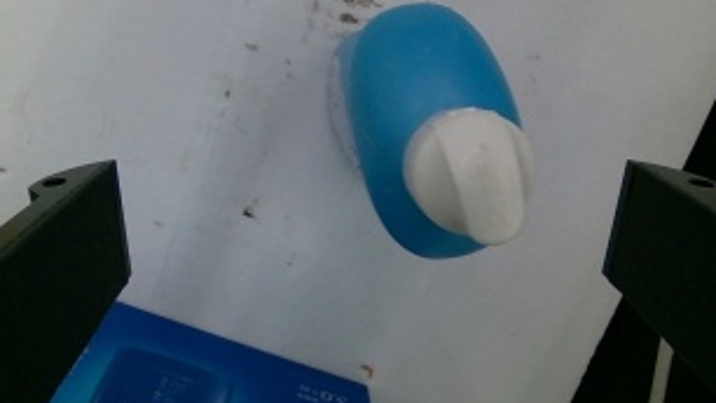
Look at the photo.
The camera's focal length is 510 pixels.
Would the blue bottle make it through a 9 centimetres-wide passage? Write 1 for yes and 0 for no.
1

